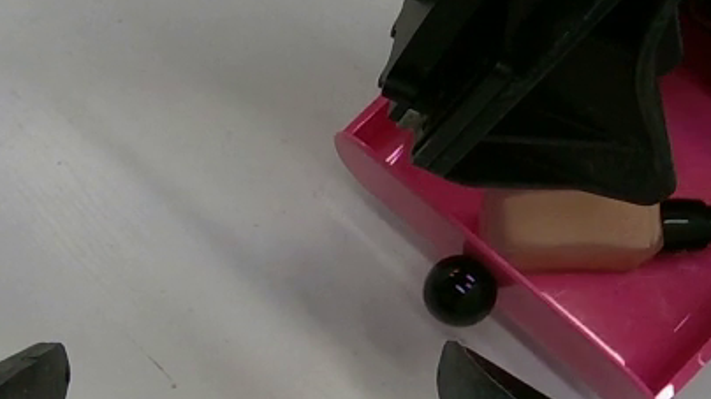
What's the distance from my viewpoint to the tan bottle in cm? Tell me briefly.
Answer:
Estimated at 28.6 cm.
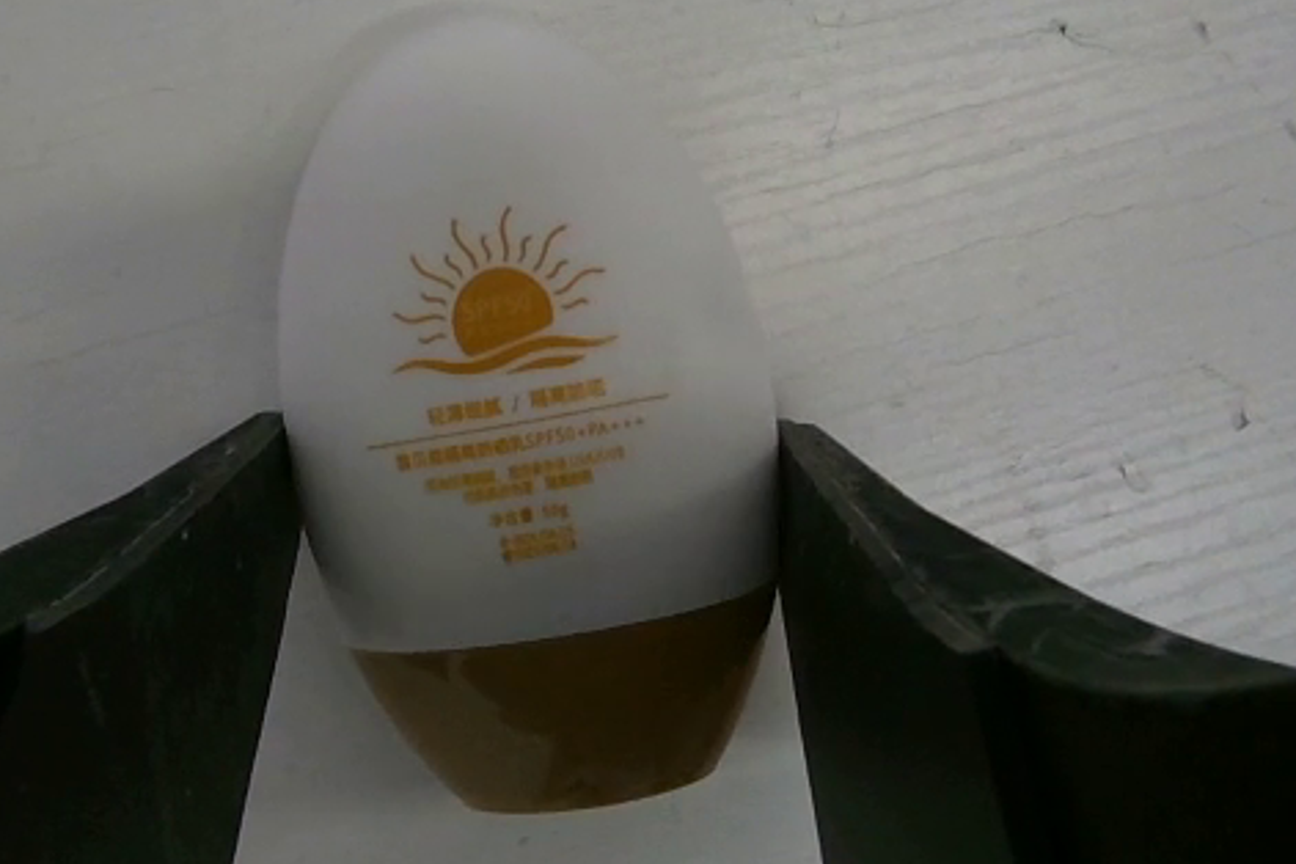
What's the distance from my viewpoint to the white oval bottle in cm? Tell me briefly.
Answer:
Estimated at 12.3 cm.
